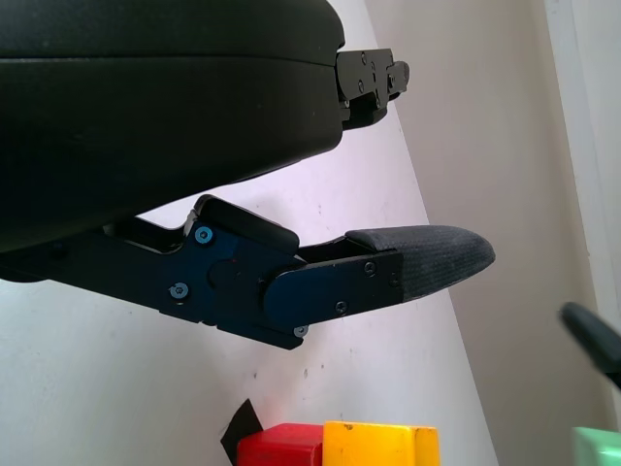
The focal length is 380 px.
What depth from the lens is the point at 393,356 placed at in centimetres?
38.4

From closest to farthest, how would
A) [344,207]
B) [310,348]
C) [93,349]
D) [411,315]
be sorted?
[93,349], [310,348], [344,207], [411,315]

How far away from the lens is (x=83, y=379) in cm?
14.8

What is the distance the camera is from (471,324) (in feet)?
1.971

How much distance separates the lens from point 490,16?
42.9 cm

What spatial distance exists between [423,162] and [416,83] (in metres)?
0.105

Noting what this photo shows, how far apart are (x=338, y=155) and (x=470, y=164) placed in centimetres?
24.4

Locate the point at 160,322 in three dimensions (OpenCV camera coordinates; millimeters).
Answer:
(-71, 44, 179)

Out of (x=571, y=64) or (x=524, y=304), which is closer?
(x=571, y=64)

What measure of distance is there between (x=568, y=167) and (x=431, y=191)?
0.165m

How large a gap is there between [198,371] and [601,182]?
0.476 meters

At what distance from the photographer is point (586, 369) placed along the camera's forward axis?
568mm

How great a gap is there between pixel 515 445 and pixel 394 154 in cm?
57.6

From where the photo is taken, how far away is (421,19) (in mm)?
457

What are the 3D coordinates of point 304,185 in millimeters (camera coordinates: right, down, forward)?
(-5, -34, 295)

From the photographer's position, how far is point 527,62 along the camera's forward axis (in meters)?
0.434

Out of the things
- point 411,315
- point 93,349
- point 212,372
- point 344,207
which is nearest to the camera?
point 93,349

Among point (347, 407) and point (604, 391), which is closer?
point (347, 407)

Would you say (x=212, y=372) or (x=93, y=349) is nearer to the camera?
(x=93, y=349)

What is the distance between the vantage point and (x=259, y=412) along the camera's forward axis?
0.726 feet

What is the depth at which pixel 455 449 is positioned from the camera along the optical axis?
494 millimetres

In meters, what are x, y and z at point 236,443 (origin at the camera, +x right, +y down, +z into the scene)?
(-0.040, 0.115, 0.203)

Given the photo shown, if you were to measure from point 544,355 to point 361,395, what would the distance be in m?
0.416
